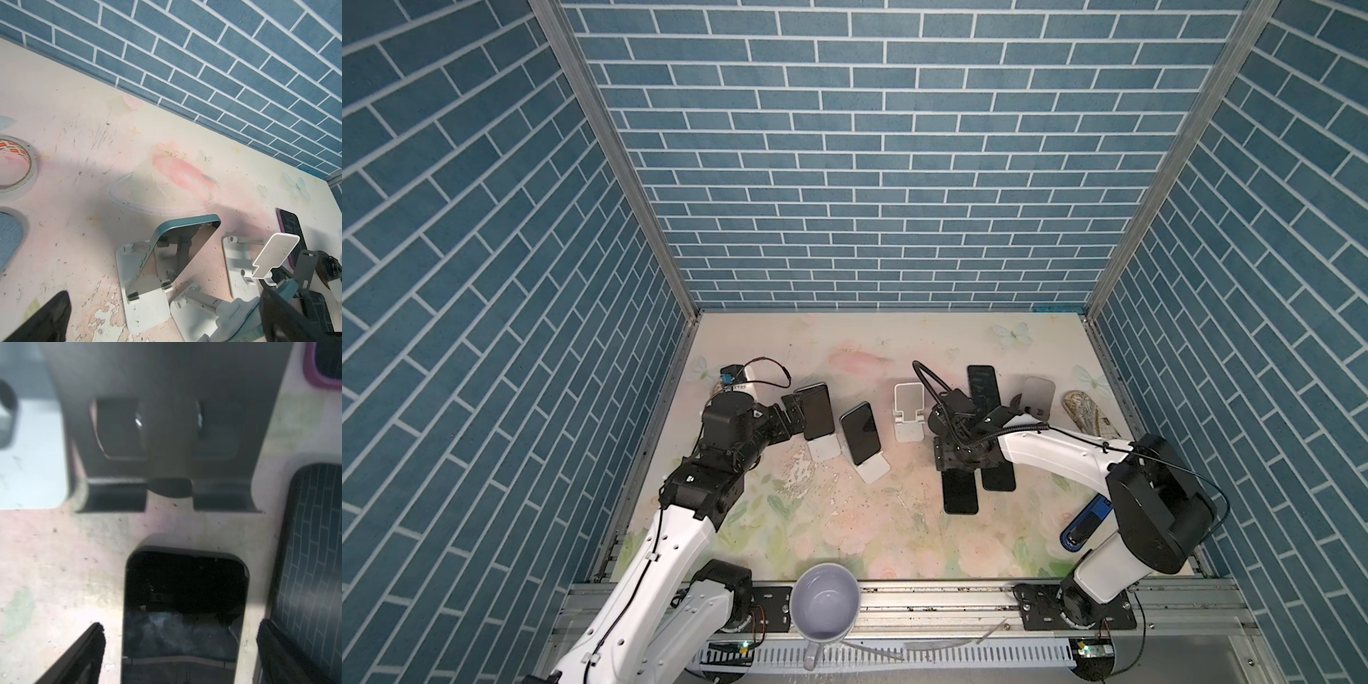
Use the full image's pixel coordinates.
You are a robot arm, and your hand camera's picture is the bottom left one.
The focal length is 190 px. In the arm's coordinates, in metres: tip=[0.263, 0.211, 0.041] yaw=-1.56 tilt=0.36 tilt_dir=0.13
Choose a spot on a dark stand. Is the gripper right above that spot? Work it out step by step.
Dark stand: at (166, 439)
Spot straight below the gripper: (177, 607)
Gap right in the picture ≈ -0.001 m
Gap up in the picture ≈ 0.077 m
Picture right, in the arm's axes = (cos(yaw), sin(yaw)) = (cos(-1.56), sin(-1.56)) = (0.011, -1.000)
Picture up, in the arm's axes = (-sin(yaw), cos(yaw)) = (1.000, 0.011)
Move = gap right * picture right + gap up * picture up = -0.001 * (0.011, -1.000) + 0.077 * (1.000, 0.011) = (0.077, 0.002) m
Target = tip + move = (0.263, 0.211) + (0.077, 0.002) = (0.340, 0.213) m
Length of the move = sqrt(0.077^2 + 0.002^2) = 0.077 m
Lined up (within 0.02 m)? 0.077 >= 0.02, so no
